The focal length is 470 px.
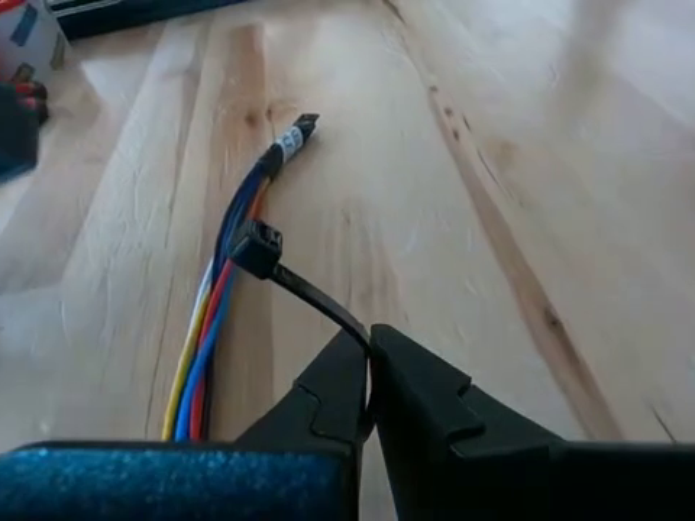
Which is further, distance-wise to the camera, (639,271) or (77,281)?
(77,281)

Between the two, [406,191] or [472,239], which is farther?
[406,191]

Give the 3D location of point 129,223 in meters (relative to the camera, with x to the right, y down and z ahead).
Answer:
(-0.098, -0.017, 0.205)

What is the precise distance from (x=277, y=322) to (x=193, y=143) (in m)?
0.14

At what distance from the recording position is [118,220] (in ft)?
0.68

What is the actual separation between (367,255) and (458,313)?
4.0 cm

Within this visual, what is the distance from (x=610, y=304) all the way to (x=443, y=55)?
19.3cm

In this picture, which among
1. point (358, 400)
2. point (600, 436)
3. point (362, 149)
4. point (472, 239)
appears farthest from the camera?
point (362, 149)

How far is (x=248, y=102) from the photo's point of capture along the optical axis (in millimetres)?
274

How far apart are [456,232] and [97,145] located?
0.21 m

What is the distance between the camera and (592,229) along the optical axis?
167 millimetres

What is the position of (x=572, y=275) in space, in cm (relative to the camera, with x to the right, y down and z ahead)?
(7.2, 0.5, 15.3)

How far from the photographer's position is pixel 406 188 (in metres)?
0.20

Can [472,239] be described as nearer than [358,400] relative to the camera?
No

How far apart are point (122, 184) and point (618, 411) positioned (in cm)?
22.4

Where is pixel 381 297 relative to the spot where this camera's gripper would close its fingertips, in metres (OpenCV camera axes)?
(0.007, -0.008, 0.047)

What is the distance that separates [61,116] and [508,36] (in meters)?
0.29

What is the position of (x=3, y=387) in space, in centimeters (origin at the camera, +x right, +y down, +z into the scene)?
(-11.5, 4.2, 14.8)

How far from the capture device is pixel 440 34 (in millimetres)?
304

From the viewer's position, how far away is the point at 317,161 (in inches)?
8.62

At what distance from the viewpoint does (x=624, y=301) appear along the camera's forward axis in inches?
5.68

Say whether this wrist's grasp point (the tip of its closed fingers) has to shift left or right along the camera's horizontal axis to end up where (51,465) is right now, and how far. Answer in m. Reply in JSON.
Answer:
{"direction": "left", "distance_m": 0.025}

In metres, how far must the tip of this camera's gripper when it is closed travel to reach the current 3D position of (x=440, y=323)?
0.04

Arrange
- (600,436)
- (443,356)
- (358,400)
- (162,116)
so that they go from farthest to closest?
(162,116)
(443,356)
(600,436)
(358,400)

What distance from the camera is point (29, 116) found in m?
0.11

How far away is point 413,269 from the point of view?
0.16 m

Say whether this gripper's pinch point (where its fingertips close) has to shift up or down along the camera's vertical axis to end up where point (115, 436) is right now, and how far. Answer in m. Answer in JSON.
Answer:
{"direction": "down", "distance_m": 0.031}
